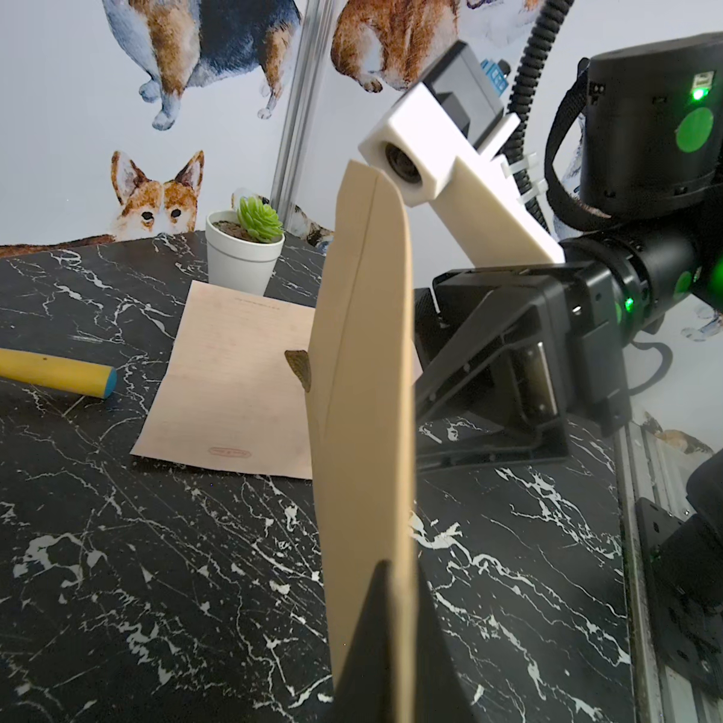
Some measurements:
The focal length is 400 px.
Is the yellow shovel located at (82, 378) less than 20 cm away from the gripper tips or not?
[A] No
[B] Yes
A
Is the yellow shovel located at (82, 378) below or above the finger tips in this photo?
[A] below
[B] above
B
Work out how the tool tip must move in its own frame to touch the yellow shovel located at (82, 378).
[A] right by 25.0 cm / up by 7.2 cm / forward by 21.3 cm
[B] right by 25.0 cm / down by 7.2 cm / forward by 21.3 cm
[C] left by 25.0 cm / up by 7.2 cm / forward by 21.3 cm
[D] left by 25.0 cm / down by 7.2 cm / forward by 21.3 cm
D
